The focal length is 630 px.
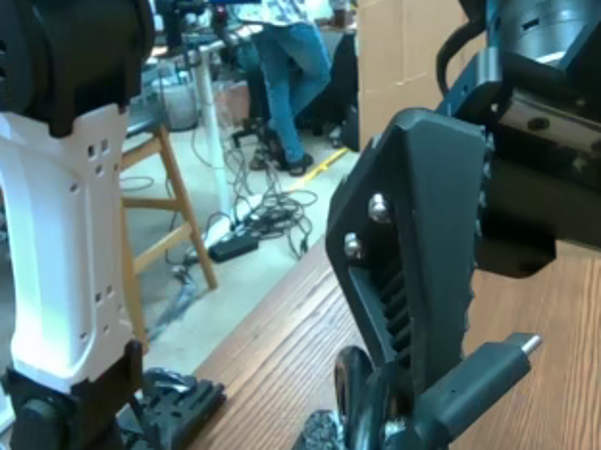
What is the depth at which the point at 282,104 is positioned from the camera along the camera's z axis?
350.3cm

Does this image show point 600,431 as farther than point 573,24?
Yes

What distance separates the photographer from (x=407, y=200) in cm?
14.5

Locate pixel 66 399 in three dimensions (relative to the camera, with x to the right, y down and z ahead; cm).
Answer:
(-15.7, 11.8, 44.8)

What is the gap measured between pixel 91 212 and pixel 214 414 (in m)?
0.33

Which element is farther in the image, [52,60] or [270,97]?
[270,97]

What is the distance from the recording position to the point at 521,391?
24.82 inches

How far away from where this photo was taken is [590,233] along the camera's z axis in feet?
0.59

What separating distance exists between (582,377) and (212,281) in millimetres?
2060

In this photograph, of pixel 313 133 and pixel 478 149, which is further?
pixel 313 133

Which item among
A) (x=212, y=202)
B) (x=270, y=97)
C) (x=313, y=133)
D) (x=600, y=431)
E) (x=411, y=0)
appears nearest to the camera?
(x=600, y=431)

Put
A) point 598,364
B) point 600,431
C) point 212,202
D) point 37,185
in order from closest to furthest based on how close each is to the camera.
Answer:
point 37,185
point 600,431
point 598,364
point 212,202

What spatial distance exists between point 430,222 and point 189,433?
1.734ft

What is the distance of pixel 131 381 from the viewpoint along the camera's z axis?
0.50 meters

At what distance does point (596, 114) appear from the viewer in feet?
0.52

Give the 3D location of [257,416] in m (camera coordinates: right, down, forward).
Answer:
(-0.041, 0.192, 0.640)

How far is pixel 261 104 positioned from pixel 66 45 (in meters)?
3.34

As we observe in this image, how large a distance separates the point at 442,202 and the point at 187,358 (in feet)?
6.97

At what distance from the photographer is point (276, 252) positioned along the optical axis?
9.254 ft

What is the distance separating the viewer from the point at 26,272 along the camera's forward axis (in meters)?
0.41

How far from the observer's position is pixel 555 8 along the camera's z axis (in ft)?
0.62

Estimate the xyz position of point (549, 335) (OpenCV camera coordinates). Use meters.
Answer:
(0.295, 0.131, 0.712)

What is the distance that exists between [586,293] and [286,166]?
291.2 cm
